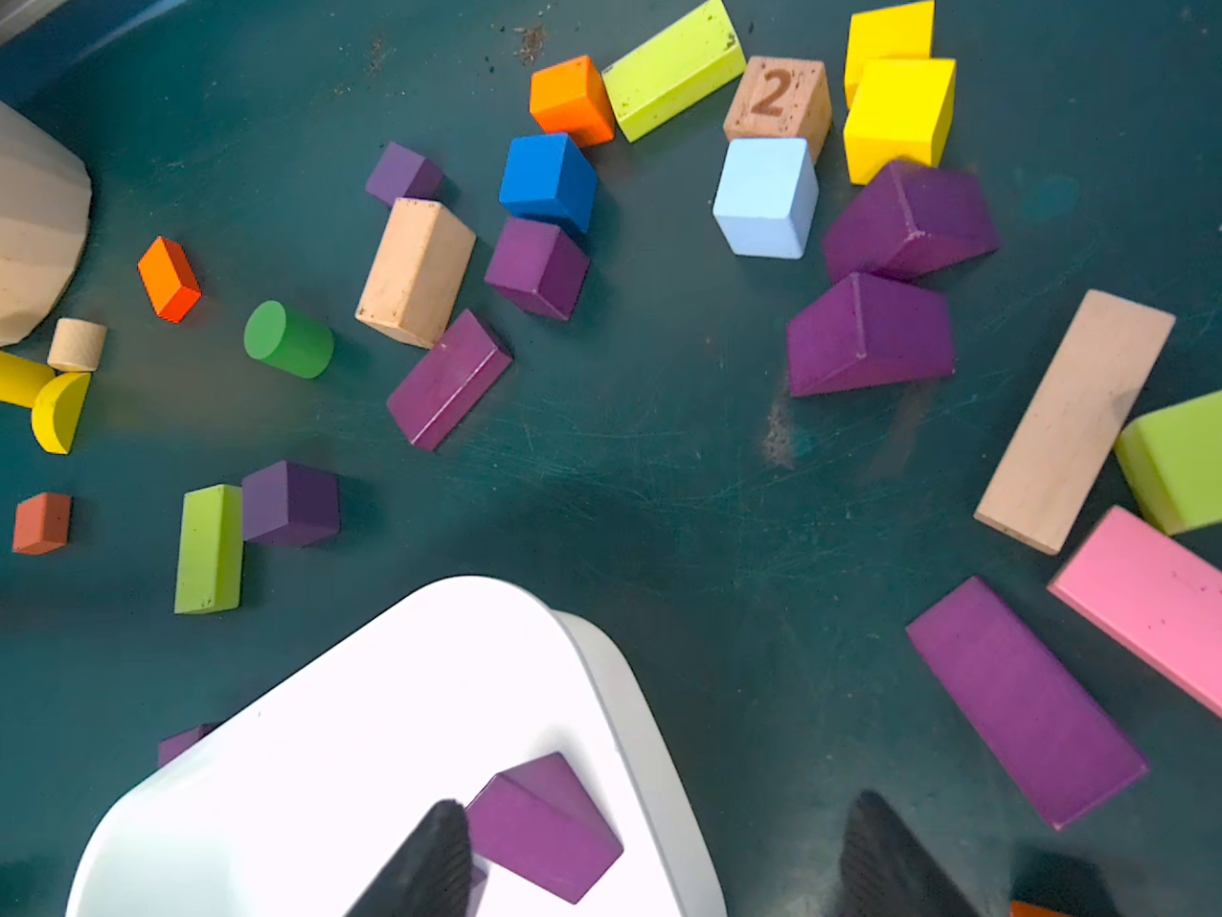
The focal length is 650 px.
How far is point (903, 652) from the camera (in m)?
0.215
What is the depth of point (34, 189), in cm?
42.9
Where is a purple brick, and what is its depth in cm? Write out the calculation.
Position in the image: (1053, 737)
Edge pixels: (982, 736), (1065, 669)
Apparent span = sqrt((1065 - 982)^2 + (736 - 669)^2) = 107 px
Actual span: about 2.9 cm
Depth = focal length * actual span / apparent span = 650 * 2.9 / 107 = 17.6 cm
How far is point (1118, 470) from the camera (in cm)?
20.2
